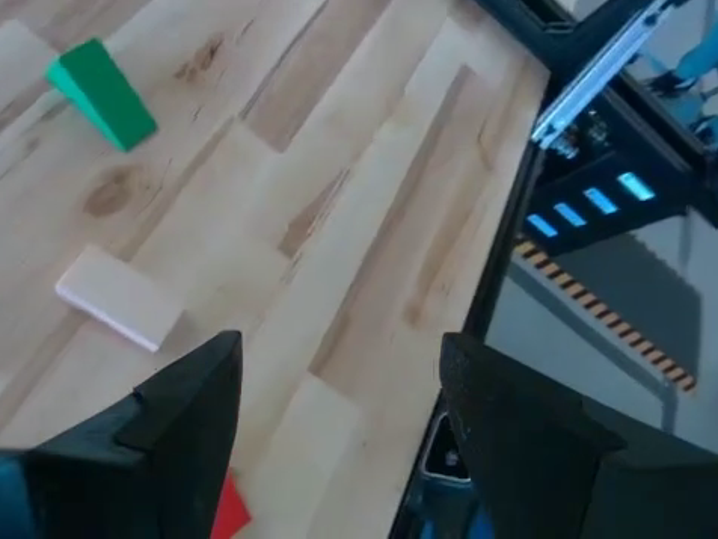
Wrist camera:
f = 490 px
[request] Is the green block at (85, 76) more than 0.5 inches in width? (yes/no)
[reply] yes
[request] Can you tell how far the plain wood block at (101, 287) is from the camera? Round it.
[reply] 10 inches
[request] What's the length of the vector from the green block at (85, 76) to the plain wood block at (101, 287)? Round it.
[reply] 5 inches
[request] Determine whether the plain wood block at (101, 287) is narrower than 0.5 inches. (yes/no)
[reply] no
